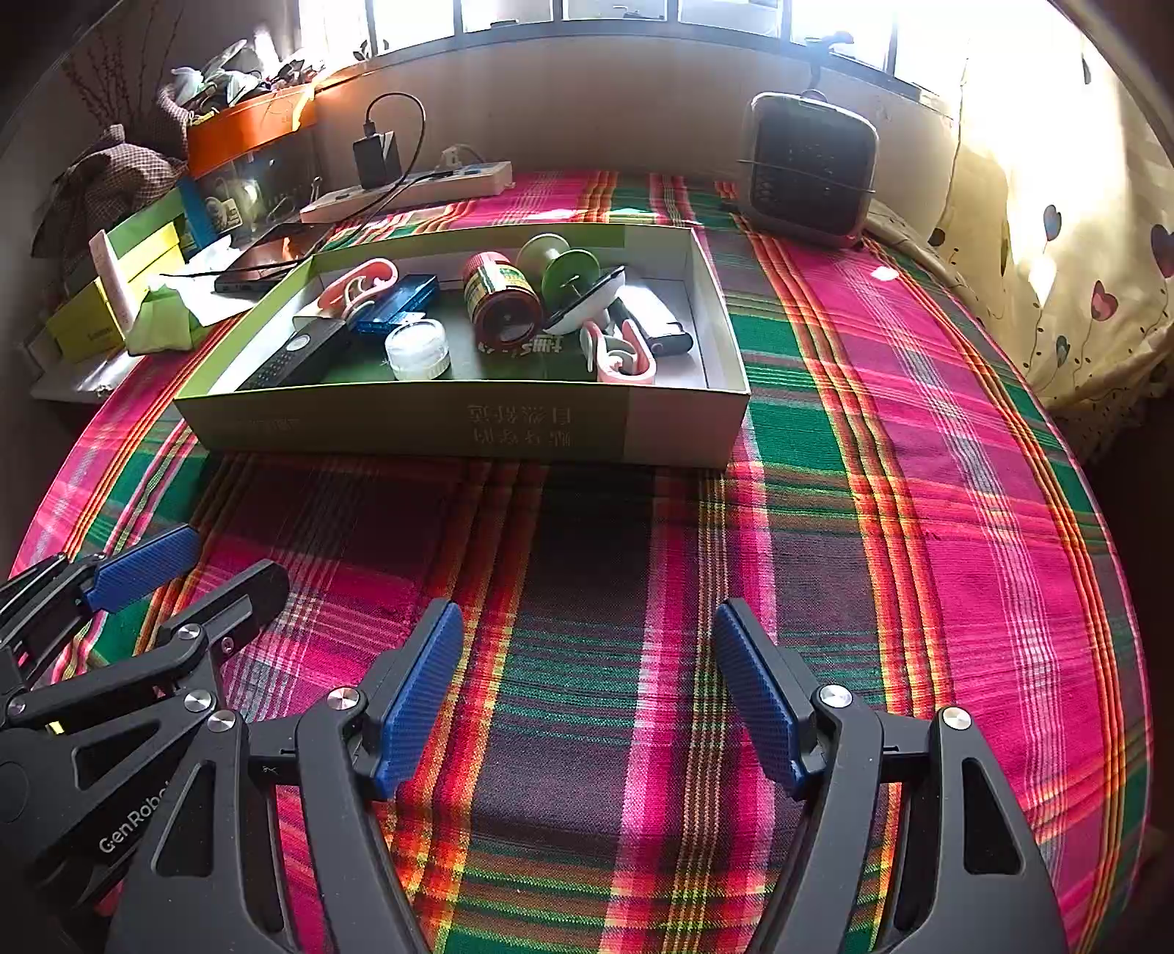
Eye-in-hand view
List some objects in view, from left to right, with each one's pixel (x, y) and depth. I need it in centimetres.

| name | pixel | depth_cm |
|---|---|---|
| black remote control | [304, 358] | 16.8 |
| pink scissors | [370, 281] | 20.9 |
| black power adapter | [376, 156] | 36.1 |
| small white round container | [418, 349] | 17.5 |
| white power strip | [483, 180] | 37.4 |
| green plastic suction cup | [573, 272] | 20.1 |
| shallow cardboard box | [698, 423] | 13.8 |
| black portable heater | [808, 162] | 25.9 |

